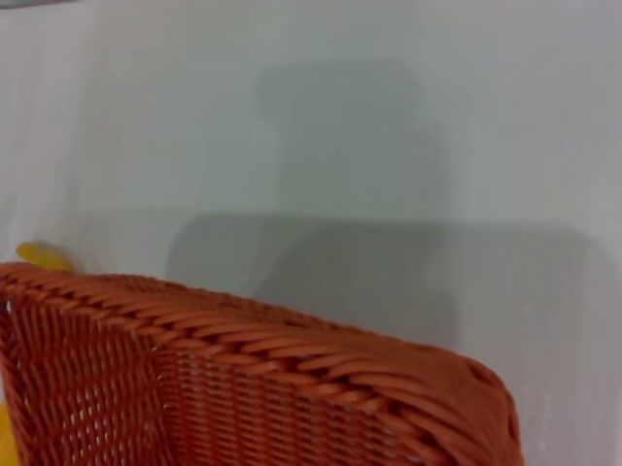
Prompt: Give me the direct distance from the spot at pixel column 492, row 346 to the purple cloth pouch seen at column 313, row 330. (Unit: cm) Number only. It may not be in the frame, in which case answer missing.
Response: missing

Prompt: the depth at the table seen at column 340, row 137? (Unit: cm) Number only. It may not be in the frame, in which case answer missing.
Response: 38.8

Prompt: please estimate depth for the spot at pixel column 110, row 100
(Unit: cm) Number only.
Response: 48.0

